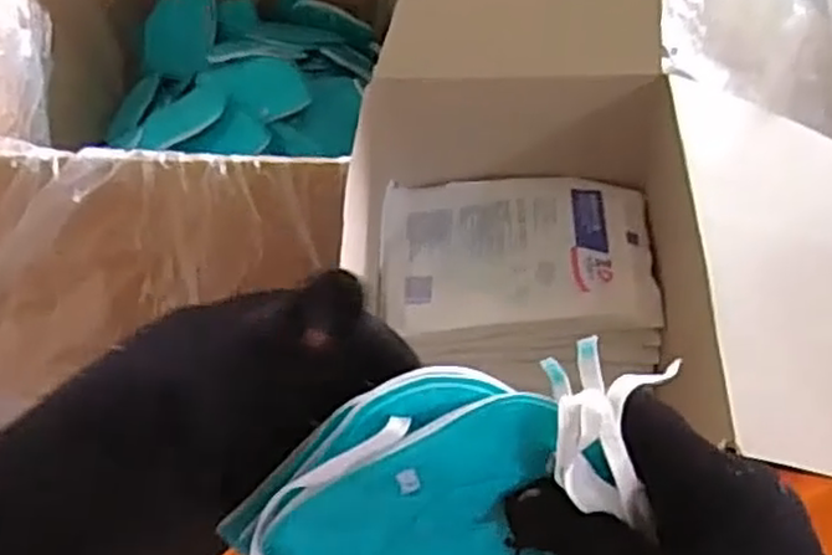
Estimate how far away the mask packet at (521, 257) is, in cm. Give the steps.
Edge pixels: (378, 262), (651, 252)
True size ~ 19.2 cm
Apparent size = sqrt((651 - 378)**2 + (262 - 252)**2) = 273 px
Focal length ~ 860 px
Depth = focal length * true size / apparent size = 860 * 19.2 / 273 = 60.5 cm
